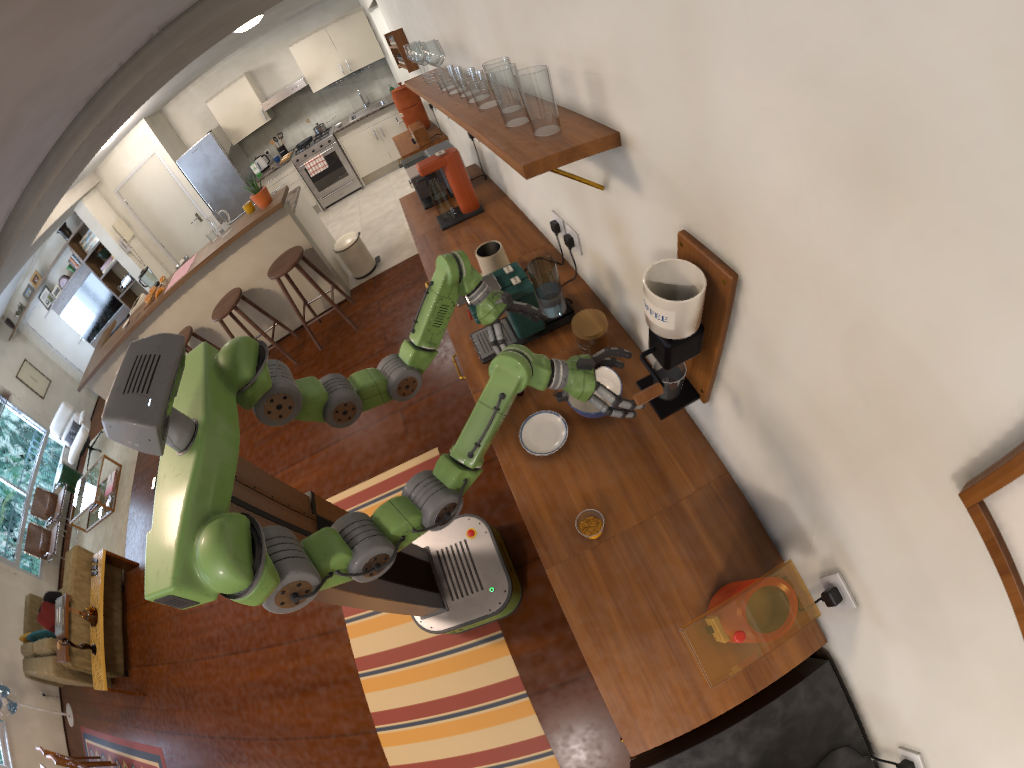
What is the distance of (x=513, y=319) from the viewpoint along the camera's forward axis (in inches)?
44.95

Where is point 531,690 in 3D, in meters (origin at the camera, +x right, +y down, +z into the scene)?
(0.082, 1.295, 1.349)

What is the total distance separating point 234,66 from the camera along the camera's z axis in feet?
9.883

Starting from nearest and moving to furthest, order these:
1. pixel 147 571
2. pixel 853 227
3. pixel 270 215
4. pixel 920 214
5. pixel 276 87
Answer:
1. pixel 920 214
2. pixel 853 227
3. pixel 147 571
4. pixel 270 215
5. pixel 276 87

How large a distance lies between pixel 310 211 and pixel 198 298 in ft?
4.015

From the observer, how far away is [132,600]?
6.793 feet

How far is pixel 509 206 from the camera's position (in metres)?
1.718

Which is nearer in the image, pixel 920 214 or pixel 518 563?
pixel 920 214

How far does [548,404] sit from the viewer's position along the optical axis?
109.9cm

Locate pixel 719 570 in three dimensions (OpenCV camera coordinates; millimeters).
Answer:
(460, 413, 741)

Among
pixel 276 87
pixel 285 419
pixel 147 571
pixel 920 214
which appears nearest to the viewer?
pixel 920 214

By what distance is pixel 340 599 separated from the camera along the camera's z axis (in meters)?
0.921

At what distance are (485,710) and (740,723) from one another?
47.96 inches

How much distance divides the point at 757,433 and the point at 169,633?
3773 mm

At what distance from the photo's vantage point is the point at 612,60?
489mm

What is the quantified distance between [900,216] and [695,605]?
0.807 metres

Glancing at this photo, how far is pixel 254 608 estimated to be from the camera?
1843 millimetres

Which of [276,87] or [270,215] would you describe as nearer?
[270,215]

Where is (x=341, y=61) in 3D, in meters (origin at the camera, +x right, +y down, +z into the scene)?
(-2.047, -3.873, 3.408)

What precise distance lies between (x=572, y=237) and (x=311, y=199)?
4.712 metres

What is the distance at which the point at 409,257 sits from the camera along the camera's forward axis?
3.264 meters

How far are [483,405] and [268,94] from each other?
5588mm

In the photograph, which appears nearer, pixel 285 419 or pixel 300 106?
pixel 285 419
